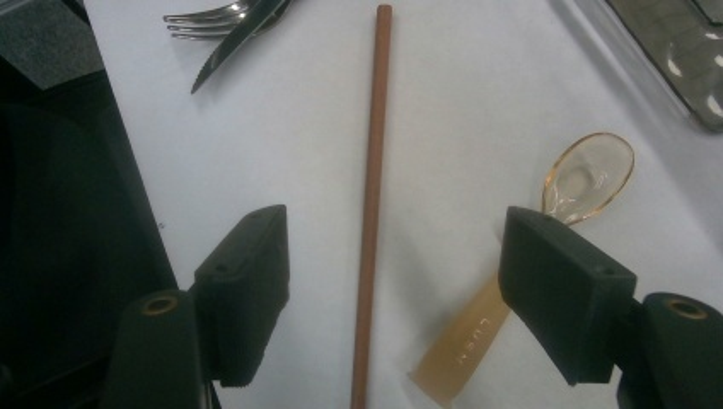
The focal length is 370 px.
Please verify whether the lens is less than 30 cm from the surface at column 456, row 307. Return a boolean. True
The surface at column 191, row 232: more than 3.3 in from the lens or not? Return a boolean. True
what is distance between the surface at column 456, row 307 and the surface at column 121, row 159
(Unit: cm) Approx. 21.6 cm
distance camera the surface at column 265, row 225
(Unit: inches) Approx. 3.5 in
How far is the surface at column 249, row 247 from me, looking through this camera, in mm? Approx. 78 mm
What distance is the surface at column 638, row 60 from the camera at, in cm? Approx. 17.6 cm
